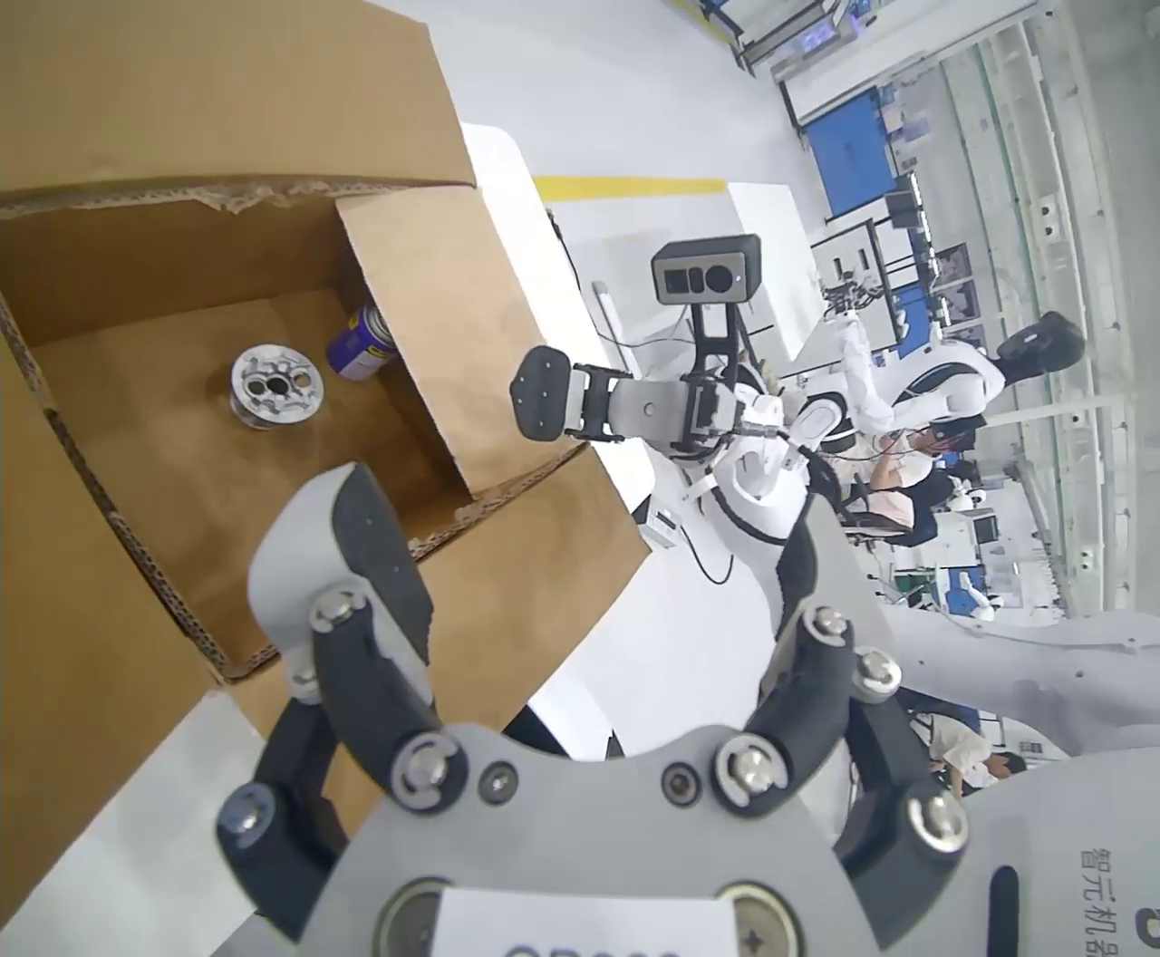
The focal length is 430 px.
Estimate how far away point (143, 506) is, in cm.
27.9
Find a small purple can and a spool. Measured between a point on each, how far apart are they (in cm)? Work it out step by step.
Small purple can: at (356, 353), depth ≈ 35.0 cm
Spool: at (275, 387), depth ≈ 32.3 cm
Offset in the image plane ≈ 5.9 cm
Depth offset = 35.0 - 32.3 = 2.7 cm
Distance = √(offset in the image plane² + depth offset²) = √(5.9² + 2.7²) = 6.5 cm
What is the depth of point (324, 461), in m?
0.37
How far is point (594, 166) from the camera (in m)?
1.93
